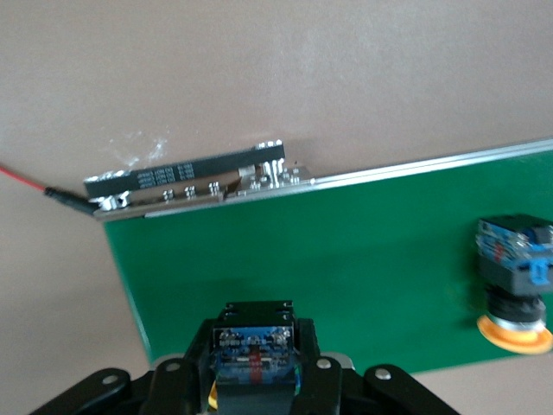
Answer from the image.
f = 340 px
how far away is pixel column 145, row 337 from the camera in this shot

About 22.9 centimeters.

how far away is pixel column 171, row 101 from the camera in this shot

About 24.8 centimeters.

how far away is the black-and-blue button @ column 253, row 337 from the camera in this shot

About 14.1 centimeters.

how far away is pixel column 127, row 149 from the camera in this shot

About 25.5 centimeters.

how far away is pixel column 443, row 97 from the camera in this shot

About 25.6 centimeters.

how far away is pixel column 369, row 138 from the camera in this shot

About 26.2 centimeters.

